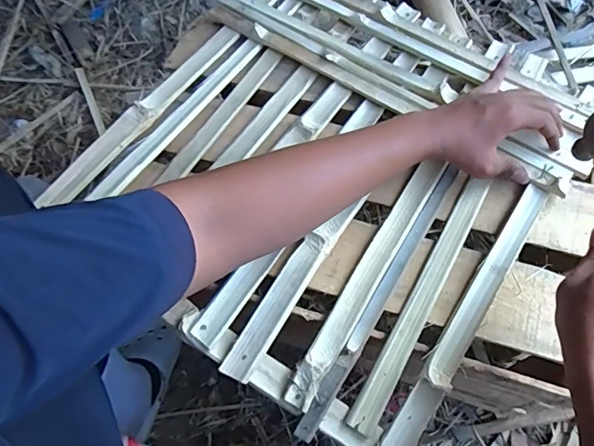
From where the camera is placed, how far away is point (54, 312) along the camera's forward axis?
0.989ft

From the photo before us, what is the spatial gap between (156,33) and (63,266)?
963 millimetres

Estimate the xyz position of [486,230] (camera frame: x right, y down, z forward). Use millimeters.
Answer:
(213, 9, 497)

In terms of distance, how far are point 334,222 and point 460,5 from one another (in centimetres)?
76.6

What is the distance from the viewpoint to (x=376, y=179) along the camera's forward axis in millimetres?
472

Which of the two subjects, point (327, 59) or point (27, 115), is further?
point (27, 115)

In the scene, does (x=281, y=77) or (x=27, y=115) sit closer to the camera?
(x=281, y=77)

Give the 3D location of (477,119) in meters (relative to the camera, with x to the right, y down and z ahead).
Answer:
(0.189, -0.108, 0.462)

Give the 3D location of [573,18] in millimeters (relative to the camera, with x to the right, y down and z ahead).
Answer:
(616, -455, 945)

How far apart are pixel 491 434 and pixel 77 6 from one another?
1285mm

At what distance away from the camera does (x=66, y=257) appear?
0.317 metres

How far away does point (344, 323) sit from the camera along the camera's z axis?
0.480 meters

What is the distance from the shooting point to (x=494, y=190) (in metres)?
0.509

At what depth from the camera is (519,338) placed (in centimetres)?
44.5

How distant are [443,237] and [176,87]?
38.6 centimetres

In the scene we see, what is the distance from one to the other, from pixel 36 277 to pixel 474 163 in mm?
385

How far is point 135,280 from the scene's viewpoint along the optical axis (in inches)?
13.39

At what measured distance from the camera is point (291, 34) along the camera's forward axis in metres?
0.631

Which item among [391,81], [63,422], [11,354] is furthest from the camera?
[391,81]

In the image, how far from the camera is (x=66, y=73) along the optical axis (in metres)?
1.129

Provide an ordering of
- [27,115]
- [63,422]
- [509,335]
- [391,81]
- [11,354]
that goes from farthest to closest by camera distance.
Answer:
[27,115], [391,81], [63,422], [509,335], [11,354]

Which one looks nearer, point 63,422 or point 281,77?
point 63,422

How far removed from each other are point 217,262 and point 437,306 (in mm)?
226
